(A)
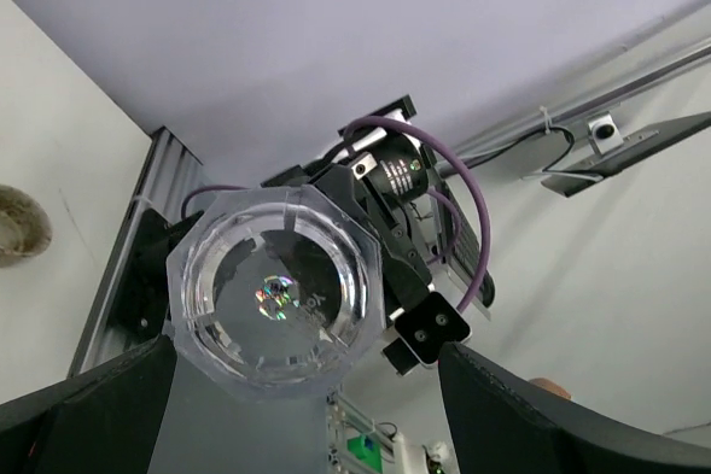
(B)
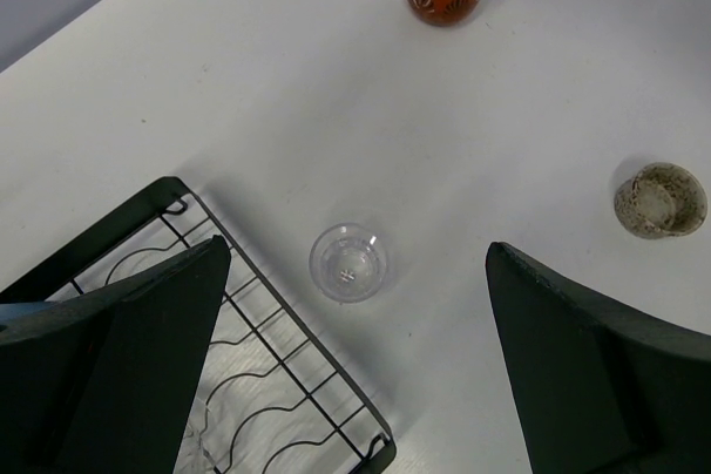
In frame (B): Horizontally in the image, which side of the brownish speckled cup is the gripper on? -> left
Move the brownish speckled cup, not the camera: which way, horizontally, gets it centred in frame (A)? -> right
